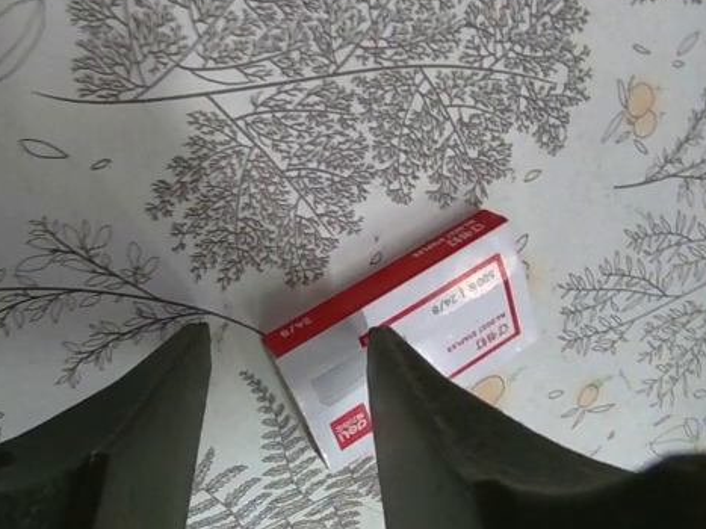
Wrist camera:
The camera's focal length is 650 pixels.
How far away from the viewer does the point at <446, 402> sit, in inches?
3.8 in.
How far away from the viewer does the point at <535, 254> sit, in inches?
7.4 in.
How far away from the viewer does the point at <457, 32> sit, in inches?
6.1 in.
How far away from the viewer does the point at <386, 275> sit, in inches?
6.4 in.
How far away from the viewer does the point at <466, 176> sit, in inches?
6.7 in.
